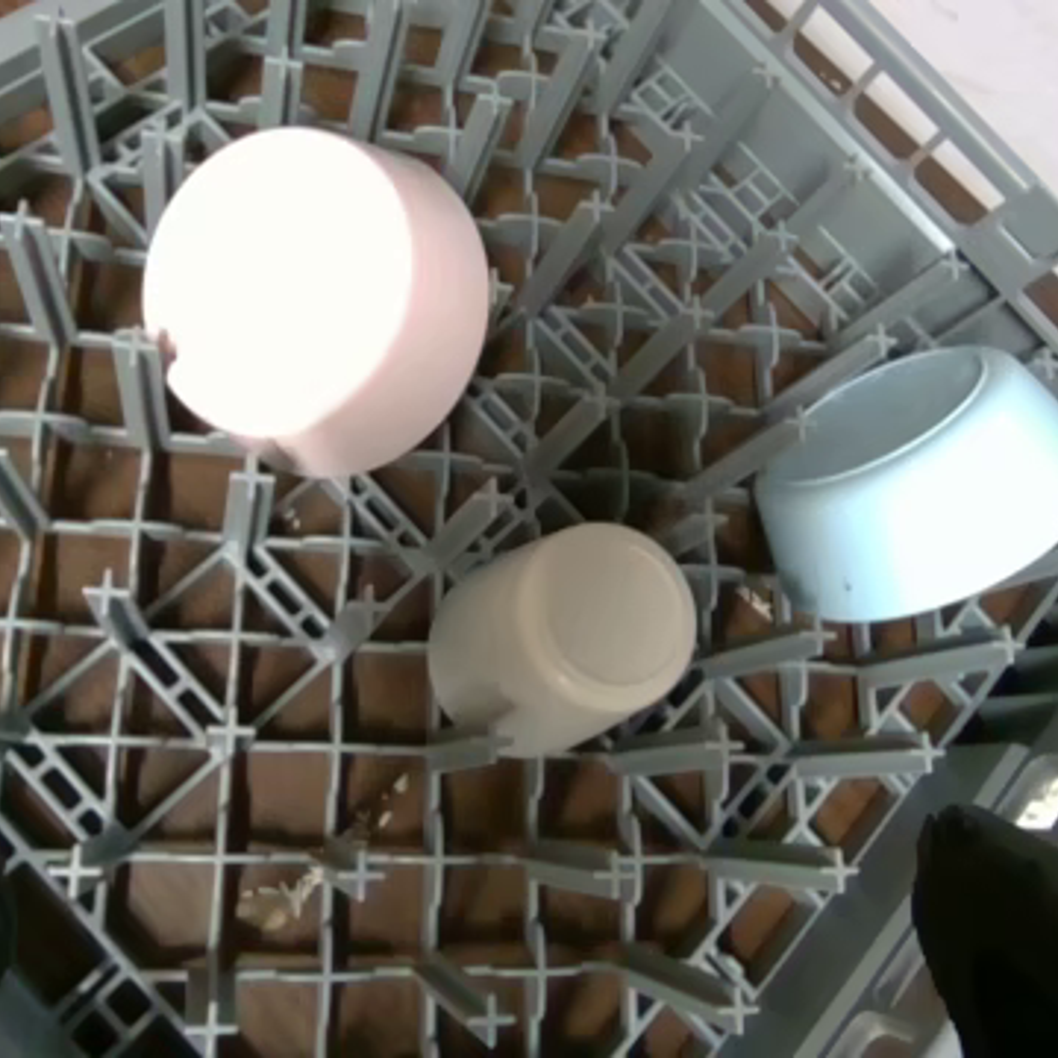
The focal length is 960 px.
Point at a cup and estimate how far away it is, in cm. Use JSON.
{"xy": [562, 636], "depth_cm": 27.4}
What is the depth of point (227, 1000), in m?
0.314
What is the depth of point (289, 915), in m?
0.337
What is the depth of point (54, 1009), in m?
0.304
